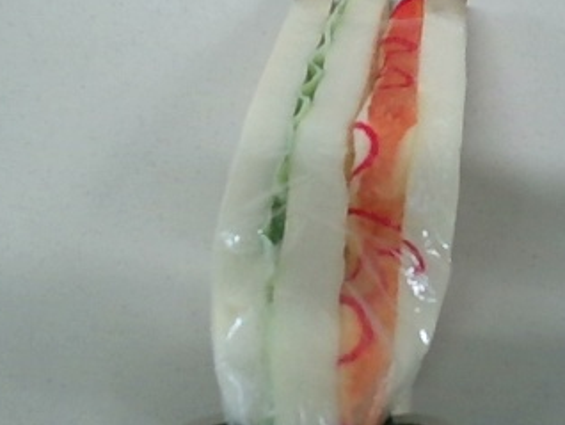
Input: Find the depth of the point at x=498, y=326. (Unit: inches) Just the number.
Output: 8.7
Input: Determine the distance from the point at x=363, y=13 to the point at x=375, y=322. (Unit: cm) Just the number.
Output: 8.7
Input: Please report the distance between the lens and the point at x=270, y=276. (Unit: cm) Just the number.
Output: 12.9
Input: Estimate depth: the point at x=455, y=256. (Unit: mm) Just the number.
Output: 218
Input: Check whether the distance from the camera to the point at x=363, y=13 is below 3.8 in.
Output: No.
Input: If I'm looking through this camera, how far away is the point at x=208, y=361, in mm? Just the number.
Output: 240
